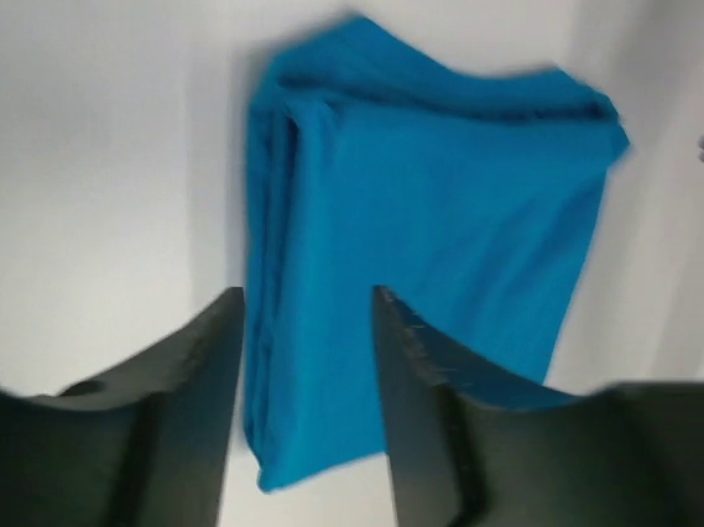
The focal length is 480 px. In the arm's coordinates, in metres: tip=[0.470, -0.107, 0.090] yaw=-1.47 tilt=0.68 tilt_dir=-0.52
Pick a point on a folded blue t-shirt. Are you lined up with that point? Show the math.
Folded blue t-shirt: at (432, 199)
Spot straight below the gripper: (234, 225)
Gap right in the picture ≈ 0.092 m
Gap up in the picture ≈ 0.006 m
Picture right, in the arm's axes = (cos(yaw), sin(yaw)) = (cos(-1.47), sin(-1.47)) = (0.101, -0.995)
Picture up, in the arm's axes = (-sin(yaw), cos(yaw)) = (0.995, 0.101)
Move = gap right · picture right + gap up · picture up = 0.092 · (0.101, -0.995) + 0.006 · (0.995, 0.101) = (0.015, -0.091) m
Goal = tip + move = (0.470, -0.107) + (0.015, -0.091) = (0.485, -0.198) m
Length of the move = √(0.015² + (-0.091)²) = 0.092 m
Lined up (within 0.02 m)? 0.092 ≥ 0.02, so no
